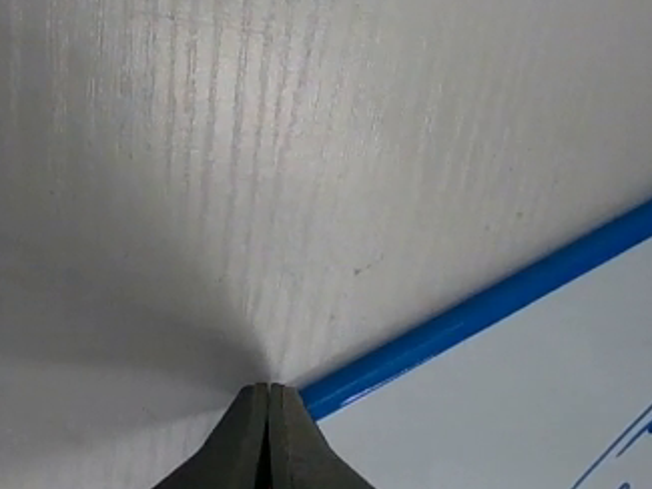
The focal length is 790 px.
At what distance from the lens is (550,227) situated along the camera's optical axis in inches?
6.66

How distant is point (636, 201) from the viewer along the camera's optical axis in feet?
0.57

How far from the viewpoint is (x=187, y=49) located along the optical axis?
5.18 inches

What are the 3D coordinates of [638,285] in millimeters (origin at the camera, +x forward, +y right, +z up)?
(182, 71, -10)

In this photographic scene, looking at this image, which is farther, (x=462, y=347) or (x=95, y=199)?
(x=462, y=347)

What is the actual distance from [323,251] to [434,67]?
0.04 m

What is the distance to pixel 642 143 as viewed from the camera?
17.0 cm

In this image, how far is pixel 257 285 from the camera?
14.9 cm

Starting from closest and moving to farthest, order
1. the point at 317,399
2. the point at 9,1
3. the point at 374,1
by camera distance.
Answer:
the point at 9,1
the point at 374,1
the point at 317,399

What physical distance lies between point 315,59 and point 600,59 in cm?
5.9

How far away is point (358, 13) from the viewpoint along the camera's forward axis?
0.460 feet

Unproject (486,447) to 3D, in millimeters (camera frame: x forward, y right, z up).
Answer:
(182, 37, -47)

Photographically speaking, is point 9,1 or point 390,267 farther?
point 390,267

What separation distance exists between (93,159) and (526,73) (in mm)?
83

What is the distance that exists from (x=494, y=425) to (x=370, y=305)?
0.05m

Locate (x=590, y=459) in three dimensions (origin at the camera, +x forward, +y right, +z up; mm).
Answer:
(199, 67, -55)

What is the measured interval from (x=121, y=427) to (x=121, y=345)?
0.02m

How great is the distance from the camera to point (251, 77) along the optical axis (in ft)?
0.45

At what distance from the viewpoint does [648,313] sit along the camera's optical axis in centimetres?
18.6

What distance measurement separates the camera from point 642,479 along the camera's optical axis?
209 mm

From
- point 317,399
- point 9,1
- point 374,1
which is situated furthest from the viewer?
point 317,399

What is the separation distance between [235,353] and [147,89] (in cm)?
5.3
